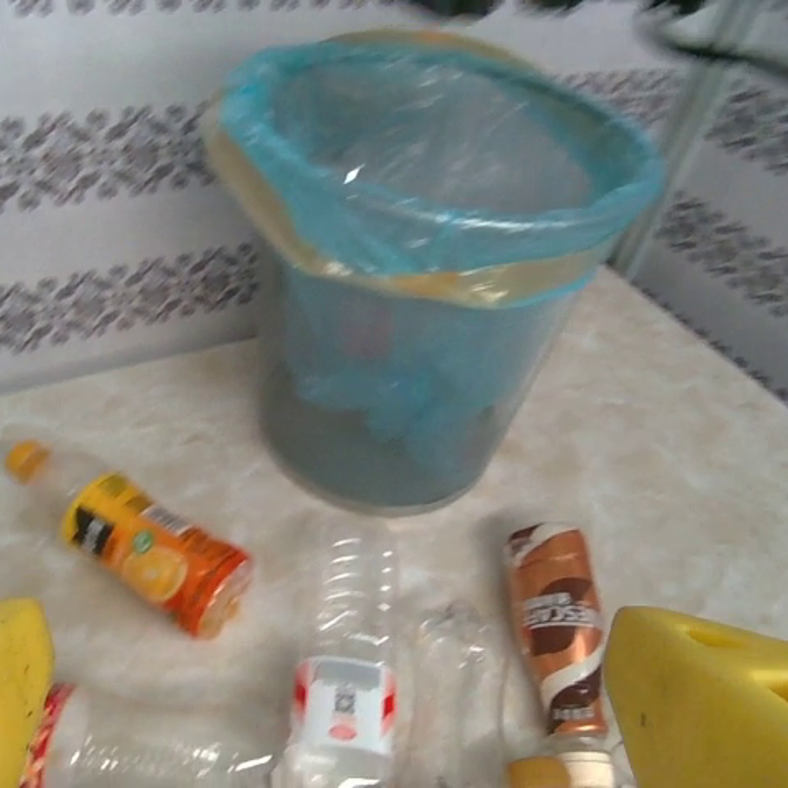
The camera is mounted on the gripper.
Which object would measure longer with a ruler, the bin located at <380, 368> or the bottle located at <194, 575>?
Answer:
the bin
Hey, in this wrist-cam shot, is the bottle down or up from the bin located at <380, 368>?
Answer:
down
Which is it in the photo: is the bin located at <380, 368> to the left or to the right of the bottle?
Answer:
right
